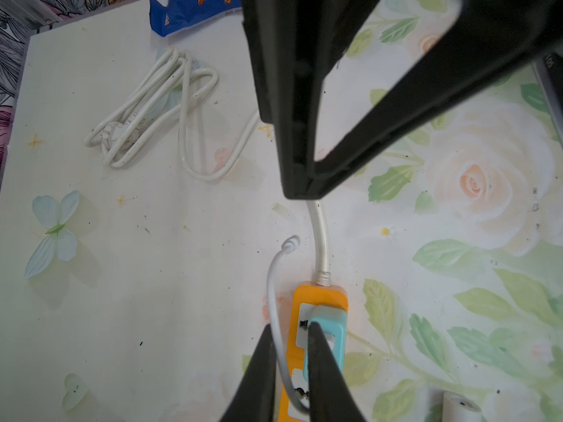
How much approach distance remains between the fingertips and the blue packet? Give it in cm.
34.6

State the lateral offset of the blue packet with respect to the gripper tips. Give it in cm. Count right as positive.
-16.6

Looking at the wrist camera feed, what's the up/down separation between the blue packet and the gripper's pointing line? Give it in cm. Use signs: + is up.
15.8

